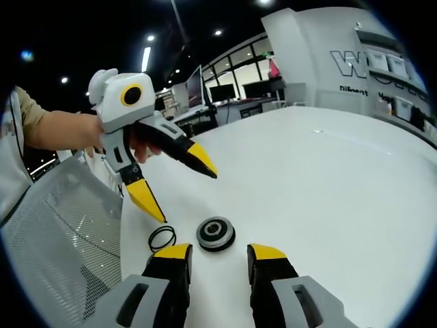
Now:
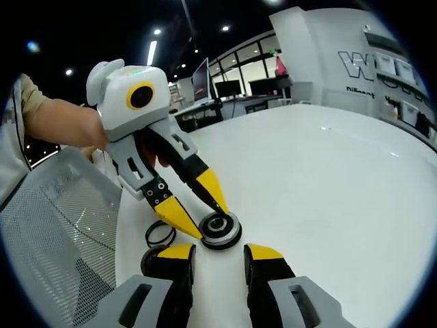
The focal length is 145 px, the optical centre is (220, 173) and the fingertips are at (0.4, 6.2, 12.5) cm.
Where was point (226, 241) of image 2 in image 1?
[221, 243]
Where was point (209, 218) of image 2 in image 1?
[205, 223]
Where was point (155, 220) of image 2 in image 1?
[156, 226]
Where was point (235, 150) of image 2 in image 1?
[229, 157]
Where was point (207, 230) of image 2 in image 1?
[203, 234]
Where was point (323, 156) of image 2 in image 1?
[316, 159]
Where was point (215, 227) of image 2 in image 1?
[211, 232]
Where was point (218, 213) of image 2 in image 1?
[213, 219]
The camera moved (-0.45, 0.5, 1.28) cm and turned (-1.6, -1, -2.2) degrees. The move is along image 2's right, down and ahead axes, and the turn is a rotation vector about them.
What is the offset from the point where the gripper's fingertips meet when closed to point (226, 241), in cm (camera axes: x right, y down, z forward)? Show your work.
Match in image 1: (221, 243)
Lens distortion: small
Corrected for the turn = (221, 243) rotated by (1.6, 1, 2.2) degrees = (221, 238)
Disparity in x = 221 − 226 = -5 px, too small to triangulate
Depth by eye ≈ 12.1 cm
Right of the camera ≈ 0.6 cm
Down from the camera ≈ 6.1 cm
Offset = (right, down, depth) − fingertips = (0.6, 6.1, 12.1) − (0.4, 6.2, 12.5) = (0.2, -0.1, -0.4) cm
Between the fingers? yes
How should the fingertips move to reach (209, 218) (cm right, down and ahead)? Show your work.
Match in image 1: (205, 223)
Lens distortion: small
Corrected for the turn = (205, 223) rotated by (1.6, 1, 2.2) degrees = (206, 218)
Disparity in x = 206 − 209 = -3 px, too small to triangulate
Depth by eye ≈ 14.5 cm
Right of the camera = (x − centre x) × depth / focal length = (209 − 220) × 14.5 / 145 = -1.1 cm
Down from the camera = (y − centre y) × depth / focal length = (218 − 173) × 14.5 / 145 = 4.5 cm
Offset = (right, down, depth) − fingertips = (-1.1, 4.5, 14.5) − (0.4, 6.2, 12.5) = (-1.5, -1.7, 2.0) cm
Between the fingers? no
